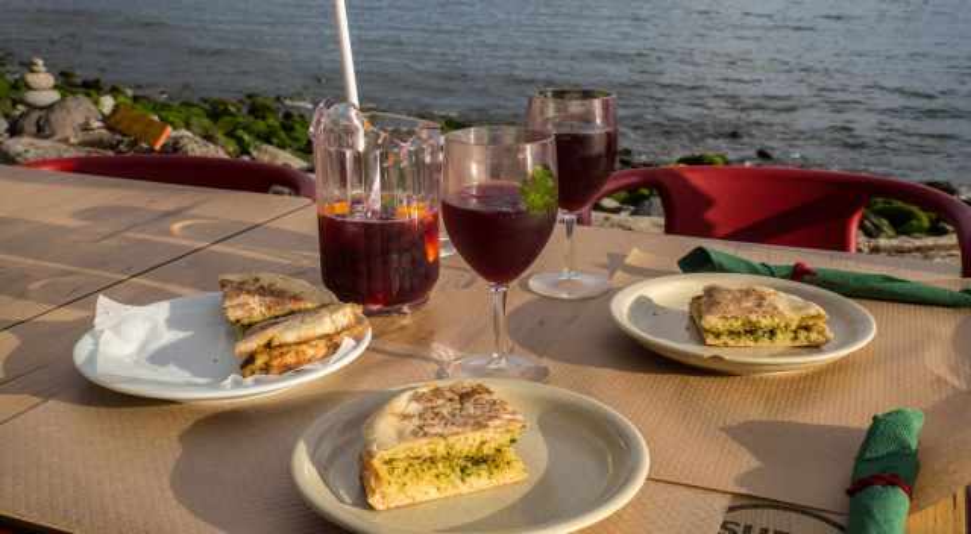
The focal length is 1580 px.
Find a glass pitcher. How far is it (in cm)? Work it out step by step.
Pixel: (377, 205)
Edge pixels: (367, 113), (387, 311)
Size in pixels = sqrt((387 - 367)^2 + (311 - 113)^2) = 199 px
Physical size: about 15.0 cm
Depth = focal length * physical size / size in pixels = 1580 * 15.0 / 199 = 119.1 cm
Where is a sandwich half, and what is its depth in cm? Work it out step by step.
Pixel: (440, 445)
Edge pixels: (361, 466), (524, 422)
Size in pixels = sqrt((524 - 361)^2 + (466 - 422)^2) = 169 px
Physical size: about 9.8 cm
Depth = focal length * physical size / size in pixels = 1580 * 9.8 / 169 = 91.6 cm
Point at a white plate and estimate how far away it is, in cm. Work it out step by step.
Pixel: (193, 360)
Edge pixels: (75, 357), (357, 357)
Size in pixels = 357 - 75 = 282 px
Physical size: about 19.1 cm
Depth = focal length * physical size / size in pixels = 1580 * 19.1 / 282 = 107.0 cm
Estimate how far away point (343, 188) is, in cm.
119.3
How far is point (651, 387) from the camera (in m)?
1.07
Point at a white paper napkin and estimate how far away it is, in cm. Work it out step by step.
Pixel: (175, 345)
Edge pixels: (96, 332), (348, 354)
Size in pixels = sqrt((348 - 96)^2 + (354 - 332)^2) = 253 px
Physical size: about 17.6 cm
Depth = focal length * physical size / size in pixels = 1580 * 17.6 / 253 = 109.9 cm
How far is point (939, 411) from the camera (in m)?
1.03
